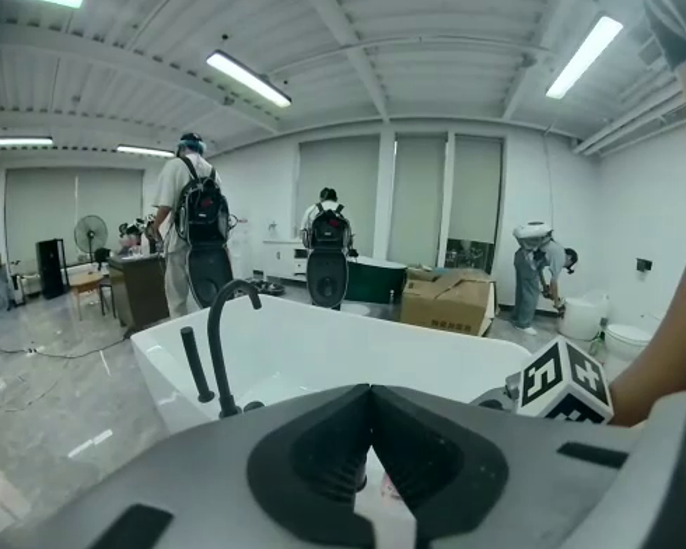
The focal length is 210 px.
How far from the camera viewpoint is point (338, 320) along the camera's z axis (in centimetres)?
101.7

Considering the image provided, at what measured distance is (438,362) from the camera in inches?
32.07

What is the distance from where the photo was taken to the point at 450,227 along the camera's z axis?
120.24 inches

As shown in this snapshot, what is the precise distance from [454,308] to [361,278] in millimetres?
1422

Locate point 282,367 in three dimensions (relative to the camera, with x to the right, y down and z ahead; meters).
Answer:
(-0.362, 0.536, 1.158)

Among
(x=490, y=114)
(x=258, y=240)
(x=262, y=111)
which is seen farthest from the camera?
(x=258, y=240)

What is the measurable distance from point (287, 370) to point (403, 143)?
357.9 cm

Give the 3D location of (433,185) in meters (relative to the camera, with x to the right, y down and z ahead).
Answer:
(1.403, -1.436, 3.052)

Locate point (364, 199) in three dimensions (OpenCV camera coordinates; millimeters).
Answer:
(348, -1264, 3454)

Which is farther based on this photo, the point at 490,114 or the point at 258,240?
the point at 258,240

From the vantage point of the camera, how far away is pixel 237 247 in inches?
152.07

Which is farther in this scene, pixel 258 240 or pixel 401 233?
pixel 258 240

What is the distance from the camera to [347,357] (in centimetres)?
99.7

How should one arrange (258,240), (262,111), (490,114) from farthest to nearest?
(258,240), (262,111), (490,114)

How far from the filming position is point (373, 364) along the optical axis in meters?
0.942

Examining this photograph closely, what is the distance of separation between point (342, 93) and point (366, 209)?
1822 millimetres

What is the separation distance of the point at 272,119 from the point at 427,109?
8.525ft

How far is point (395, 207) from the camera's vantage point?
131.80 inches

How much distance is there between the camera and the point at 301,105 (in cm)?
291.7

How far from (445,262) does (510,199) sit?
1.407 m

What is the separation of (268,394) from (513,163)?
13.037 ft

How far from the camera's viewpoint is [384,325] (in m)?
0.917

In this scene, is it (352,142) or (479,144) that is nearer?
(479,144)
